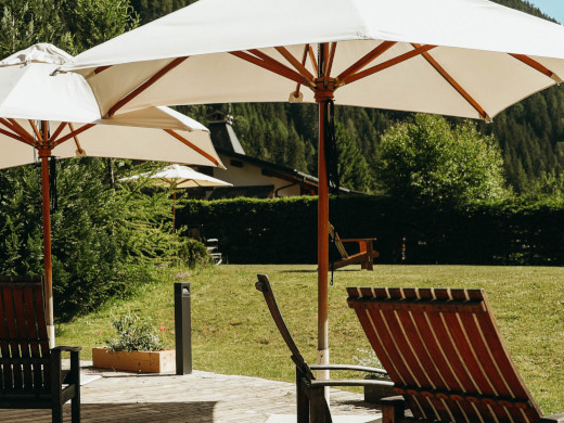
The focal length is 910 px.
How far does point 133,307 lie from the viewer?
16.4 m

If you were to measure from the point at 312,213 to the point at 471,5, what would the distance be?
2504 cm

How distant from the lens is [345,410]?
6.52 metres

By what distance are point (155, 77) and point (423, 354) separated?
3.13 meters

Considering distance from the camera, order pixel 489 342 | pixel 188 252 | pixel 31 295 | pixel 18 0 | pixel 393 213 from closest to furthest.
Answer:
pixel 489 342 → pixel 31 295 → pixel 18 0 → pixel 188 252 → pixel 393 213

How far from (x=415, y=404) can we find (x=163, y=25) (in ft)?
7.12

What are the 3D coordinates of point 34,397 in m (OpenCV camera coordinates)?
(-1.49, 1.12, 5.38)

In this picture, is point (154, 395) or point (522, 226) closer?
point (154, 395)

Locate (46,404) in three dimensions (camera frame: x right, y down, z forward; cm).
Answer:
(-140, 114, 532)

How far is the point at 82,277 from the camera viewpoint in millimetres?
14939

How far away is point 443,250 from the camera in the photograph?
26.2 m

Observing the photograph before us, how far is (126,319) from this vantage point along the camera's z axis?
30.4ft

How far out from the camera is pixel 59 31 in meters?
15.5

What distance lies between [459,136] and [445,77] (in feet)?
153

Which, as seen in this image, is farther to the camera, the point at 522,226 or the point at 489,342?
the point at 522,226

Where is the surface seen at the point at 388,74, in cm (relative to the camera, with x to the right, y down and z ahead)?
(73, -94, 637)

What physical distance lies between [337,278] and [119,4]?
8260 millimetres

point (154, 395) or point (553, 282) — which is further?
point (553, 282)

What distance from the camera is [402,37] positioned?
145 inches

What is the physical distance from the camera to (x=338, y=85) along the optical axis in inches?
219

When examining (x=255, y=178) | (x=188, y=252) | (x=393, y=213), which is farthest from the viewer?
(x=255, y=178)

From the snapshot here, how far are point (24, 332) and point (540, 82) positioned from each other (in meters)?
3.55

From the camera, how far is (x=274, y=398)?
23.6 feet
